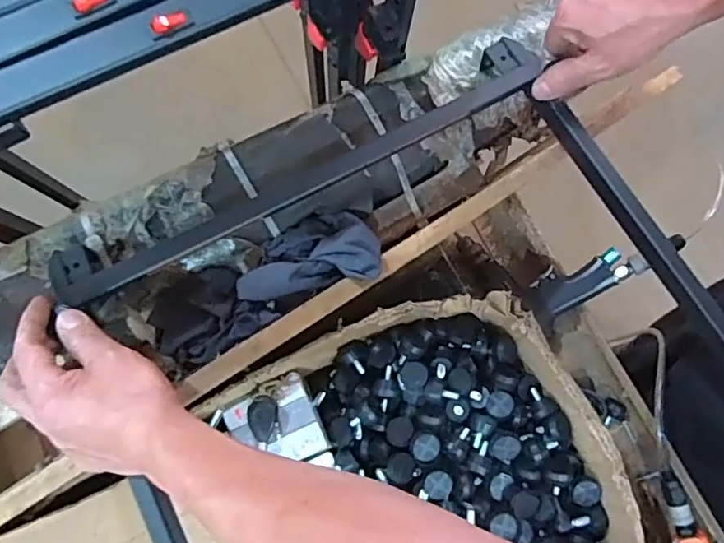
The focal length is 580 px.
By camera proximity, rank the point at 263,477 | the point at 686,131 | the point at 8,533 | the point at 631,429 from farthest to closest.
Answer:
the point at 686,131 > the point at 631,429 > the point at 8,533 > the point at 263,477

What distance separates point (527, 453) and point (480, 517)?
0.08 meters

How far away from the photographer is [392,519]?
1.018 feet

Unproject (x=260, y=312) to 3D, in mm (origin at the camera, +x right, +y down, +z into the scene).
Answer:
(-94, 38, 548)

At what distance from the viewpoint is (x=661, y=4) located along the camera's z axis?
0.41 m

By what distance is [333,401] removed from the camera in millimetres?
630

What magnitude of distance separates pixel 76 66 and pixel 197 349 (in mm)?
265

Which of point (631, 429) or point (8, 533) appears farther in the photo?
point (631, 429)

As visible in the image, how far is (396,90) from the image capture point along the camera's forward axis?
58.3cm

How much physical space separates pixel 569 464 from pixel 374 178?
0.35 metres

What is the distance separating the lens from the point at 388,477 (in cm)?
57.5

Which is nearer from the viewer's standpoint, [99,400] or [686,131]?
[99,400]

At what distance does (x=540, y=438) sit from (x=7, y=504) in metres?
0.48

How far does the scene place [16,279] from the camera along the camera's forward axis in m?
0.55

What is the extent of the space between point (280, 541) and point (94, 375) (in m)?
0.19

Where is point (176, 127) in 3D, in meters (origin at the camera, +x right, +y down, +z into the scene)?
(-0.438, -0.343, 1.411)

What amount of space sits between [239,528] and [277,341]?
219 mm

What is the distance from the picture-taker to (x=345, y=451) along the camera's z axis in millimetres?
598

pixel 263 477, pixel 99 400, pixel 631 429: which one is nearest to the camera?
pixel 263 477

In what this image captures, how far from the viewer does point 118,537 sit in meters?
0.54

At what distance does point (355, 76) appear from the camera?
27.61 inches

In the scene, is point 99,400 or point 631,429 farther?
point 631,429

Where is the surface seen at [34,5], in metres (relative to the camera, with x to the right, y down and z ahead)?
(-0.222, -0.182, 0.413)
